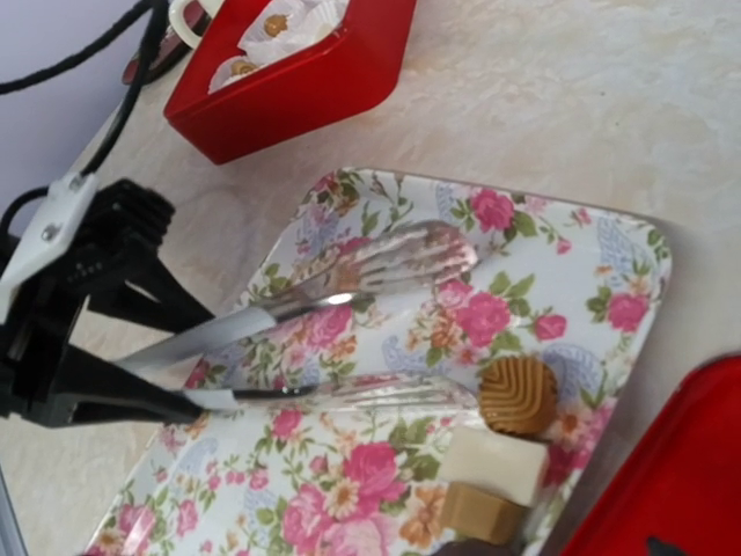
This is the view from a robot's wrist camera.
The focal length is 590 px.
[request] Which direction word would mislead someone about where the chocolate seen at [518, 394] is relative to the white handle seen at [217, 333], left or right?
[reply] Left.
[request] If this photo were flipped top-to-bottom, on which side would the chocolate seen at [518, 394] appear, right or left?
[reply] Right.
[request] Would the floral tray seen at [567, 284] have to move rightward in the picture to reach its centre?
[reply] No.
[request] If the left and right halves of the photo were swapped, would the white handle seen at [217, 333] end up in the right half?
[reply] Yes.
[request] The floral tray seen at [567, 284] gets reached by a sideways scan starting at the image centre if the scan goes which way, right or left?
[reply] Right.
